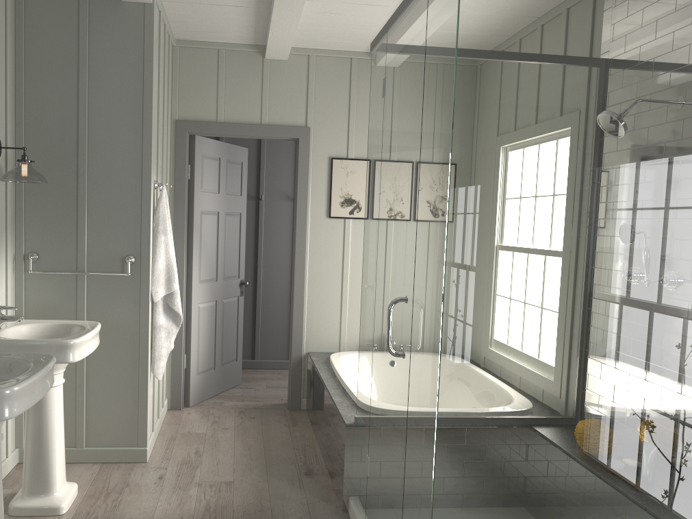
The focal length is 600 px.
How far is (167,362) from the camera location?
178 inches

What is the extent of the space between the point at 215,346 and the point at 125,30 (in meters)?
2.57

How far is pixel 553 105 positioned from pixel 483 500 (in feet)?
4.06

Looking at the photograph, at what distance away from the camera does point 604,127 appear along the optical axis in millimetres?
1913

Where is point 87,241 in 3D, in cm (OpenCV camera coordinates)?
(-150, -11, 342)

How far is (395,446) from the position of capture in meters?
2.33

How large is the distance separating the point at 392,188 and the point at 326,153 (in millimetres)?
2238

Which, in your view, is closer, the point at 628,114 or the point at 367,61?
the point at 628,114

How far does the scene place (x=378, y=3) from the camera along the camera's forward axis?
363 centimetres

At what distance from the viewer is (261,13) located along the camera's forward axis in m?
3.82

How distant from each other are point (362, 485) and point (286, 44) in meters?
2.88

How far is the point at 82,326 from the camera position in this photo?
10.1 feet

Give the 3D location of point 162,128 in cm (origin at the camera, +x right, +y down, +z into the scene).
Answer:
(-122, -87, 395)

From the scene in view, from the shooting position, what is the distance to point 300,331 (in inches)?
184

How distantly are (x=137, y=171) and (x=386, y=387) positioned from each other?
1.96 metres

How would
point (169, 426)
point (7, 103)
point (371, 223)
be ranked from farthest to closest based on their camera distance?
point (169, 426), point (7, 103), point (371, 223)

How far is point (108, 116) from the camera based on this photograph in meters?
3.39

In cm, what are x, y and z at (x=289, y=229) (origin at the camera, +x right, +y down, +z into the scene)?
(-56, -29, 594)

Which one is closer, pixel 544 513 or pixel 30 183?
pixel 544 513

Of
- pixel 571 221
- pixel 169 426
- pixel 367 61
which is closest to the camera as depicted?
pixel 571 221

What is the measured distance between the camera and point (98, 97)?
3376 millimetres

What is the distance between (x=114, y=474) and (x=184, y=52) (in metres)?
2.96
